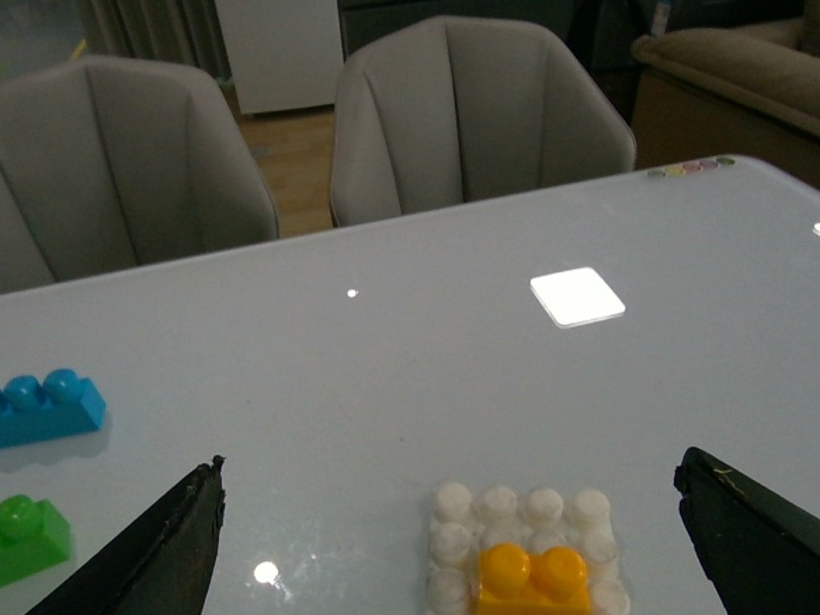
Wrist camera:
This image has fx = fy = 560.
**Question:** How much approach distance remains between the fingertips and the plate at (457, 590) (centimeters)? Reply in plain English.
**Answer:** 14.3 cm from the fingertips.

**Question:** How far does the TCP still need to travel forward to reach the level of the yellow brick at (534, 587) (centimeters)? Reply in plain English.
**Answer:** 12.5 cm forward.

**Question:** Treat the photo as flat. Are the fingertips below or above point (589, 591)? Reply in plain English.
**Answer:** In the photo, the fingertips are above point (589, 591).

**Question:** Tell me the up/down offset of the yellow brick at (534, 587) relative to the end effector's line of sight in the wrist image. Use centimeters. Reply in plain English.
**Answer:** Offset is 21.3 cm down.

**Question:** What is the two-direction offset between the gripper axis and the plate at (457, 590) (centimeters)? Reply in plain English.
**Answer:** Move 3.6 cm right and 23.9 cm down to align with the plate at (457, 590).

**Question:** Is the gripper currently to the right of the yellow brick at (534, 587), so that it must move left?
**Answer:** no

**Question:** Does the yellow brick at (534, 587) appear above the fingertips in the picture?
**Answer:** No.

